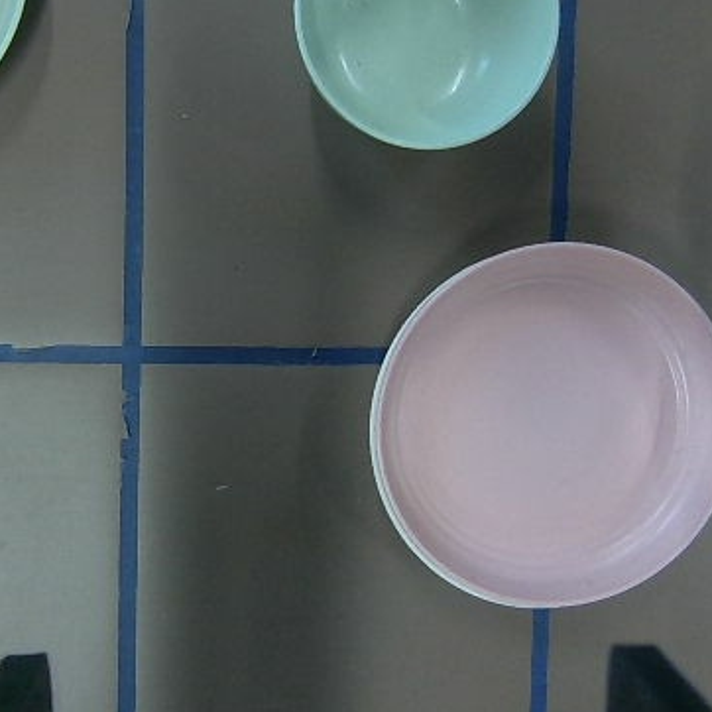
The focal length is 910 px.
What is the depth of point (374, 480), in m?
0.525
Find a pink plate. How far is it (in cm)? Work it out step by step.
Pixel: (555, 439)
Edges: (532, 246), (570, 604)
Apparent size = √((570 − 532)² + (604 − 246)²) = 360 px
Physical size ≈ 20.2 cm
Distance = focal length × physical size ÷ apparent size = 910 × 20.2 ÷ 360 = 51.1 cm
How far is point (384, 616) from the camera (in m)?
0.531
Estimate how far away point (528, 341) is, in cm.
52.1
